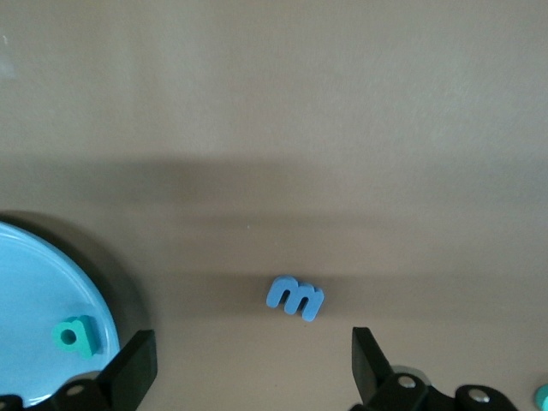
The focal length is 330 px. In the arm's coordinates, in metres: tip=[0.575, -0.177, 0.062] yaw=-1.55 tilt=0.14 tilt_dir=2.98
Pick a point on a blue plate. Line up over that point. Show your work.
Blue plate: pixel (52, 306)
Spot straight below the gripper: (264, 274)
Gap right in the picture ≈ -0.153 m
Gap up in the picture ≈ -0.022 m
Picture right, in the arm's axes = (cos(yaw), sin(yaw)) = (cos(-1.55), sin(-1.55)) = (0.021, -1.000)
Picture up, in the arm's axes = (-sin(yaw), cos(yaw)) = (1.000, 0.021)
Move = gap right × picture right + gap up × picture up = -0.153 × (0.021, -1.000) + (-0.022) × (1.000, 0.021) = (-0.025, 0.153) m
Target = tip + move = (0.575, -0.177) + (-0.025, 0.153) = (0.550, -0.024) m
Distance to move = √((-0.025)² + 0.153²) = 0.155 m
Already lined up (within 0.02 m)? 0.155 ≥ 0.02, so no
